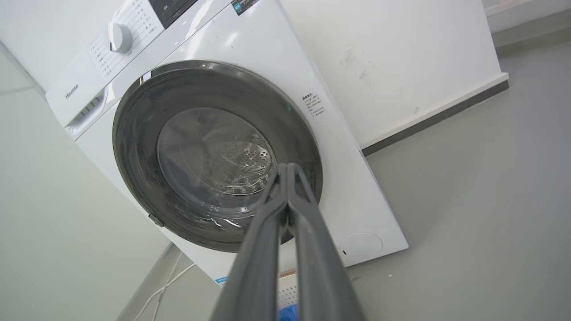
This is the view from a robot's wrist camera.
<question>How far is it from pixel [205, 116] over to the washing machine at [348, 178]?
a: 13.5 inches
b: 7.4 inches</question>
<answer>a</answer>
<question>Checking: how far is the washing machine at [348, 178] from my camera right now?
a: 19.7 inches
b: 33.3 inches</question>
<answer>a</answer>
<question>Pixel [393, 303]: how much farther than pixel [117, 39]?
a: 8.5 inches
b: 16.2 inches
c: 4.5 inches
d: 30.9 inches</question>
<answer>c</answer>
